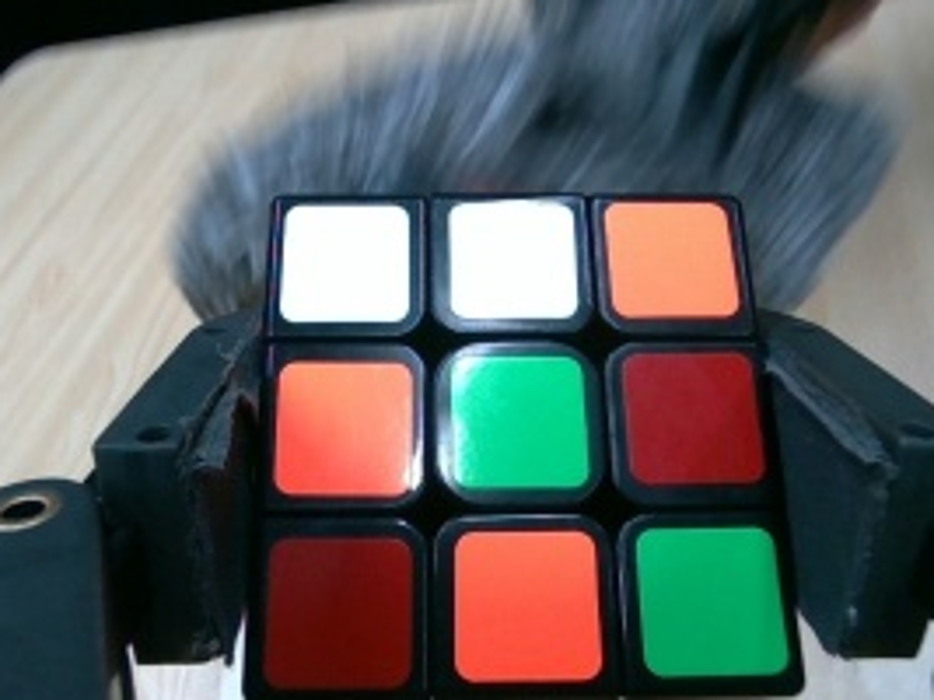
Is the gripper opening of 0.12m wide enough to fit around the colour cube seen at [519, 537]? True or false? true
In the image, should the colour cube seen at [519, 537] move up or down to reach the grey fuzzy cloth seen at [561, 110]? up
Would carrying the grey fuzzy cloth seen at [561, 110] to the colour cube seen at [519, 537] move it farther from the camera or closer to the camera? closer
